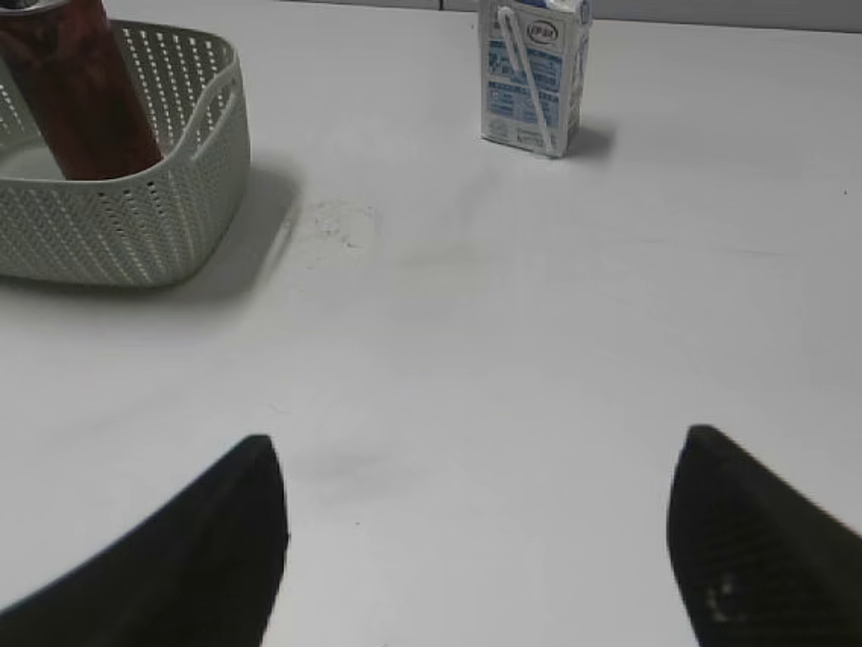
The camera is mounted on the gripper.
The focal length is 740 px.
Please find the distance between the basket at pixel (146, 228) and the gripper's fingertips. I estimate 31.9 cm.
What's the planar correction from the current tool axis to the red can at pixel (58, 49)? Shift 19.5 cm to the left and 5.0 cm up.
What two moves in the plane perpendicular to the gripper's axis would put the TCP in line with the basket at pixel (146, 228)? The alignment correction needed for the basket at pixel (146, 228) in gripper coordinates is 16.4 cm to the left and 3.3 cm down.
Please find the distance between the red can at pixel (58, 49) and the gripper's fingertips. I estimate 34.9 cm.
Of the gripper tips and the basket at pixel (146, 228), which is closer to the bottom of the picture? The gripper tips are nearer the bottom of the picture than the basket at pixel (146, 228).
